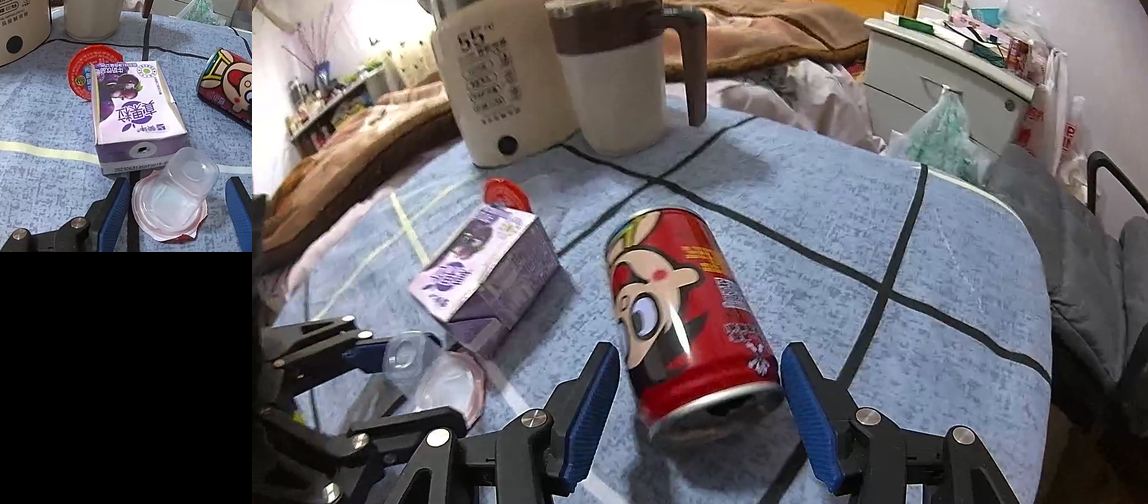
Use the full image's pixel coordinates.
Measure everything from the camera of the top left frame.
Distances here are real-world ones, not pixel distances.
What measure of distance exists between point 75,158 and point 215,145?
0.104 m

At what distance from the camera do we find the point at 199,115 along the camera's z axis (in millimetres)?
173

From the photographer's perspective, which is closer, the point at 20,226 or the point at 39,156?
the point at 20,226

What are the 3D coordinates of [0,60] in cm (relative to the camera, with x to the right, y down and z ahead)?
(-14.8, -7.1, 20.3)

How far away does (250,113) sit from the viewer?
0.146 meters

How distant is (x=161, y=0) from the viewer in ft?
2.500

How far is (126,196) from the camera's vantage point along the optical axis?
4.49 inches

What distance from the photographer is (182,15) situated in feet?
2.388

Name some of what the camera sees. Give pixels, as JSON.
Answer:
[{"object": "kettle", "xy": [0, 4]}]

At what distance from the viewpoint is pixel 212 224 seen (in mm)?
112

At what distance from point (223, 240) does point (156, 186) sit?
55mm

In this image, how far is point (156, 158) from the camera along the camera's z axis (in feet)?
0.407

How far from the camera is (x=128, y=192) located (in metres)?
0.119

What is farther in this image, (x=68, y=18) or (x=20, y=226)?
(x=68, y=18)

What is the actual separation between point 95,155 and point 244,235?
102 millimetres

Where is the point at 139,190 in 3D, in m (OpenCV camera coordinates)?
(0.008, 0.040, 0.126)

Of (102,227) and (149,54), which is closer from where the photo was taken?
(102,227)

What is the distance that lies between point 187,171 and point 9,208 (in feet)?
0.382
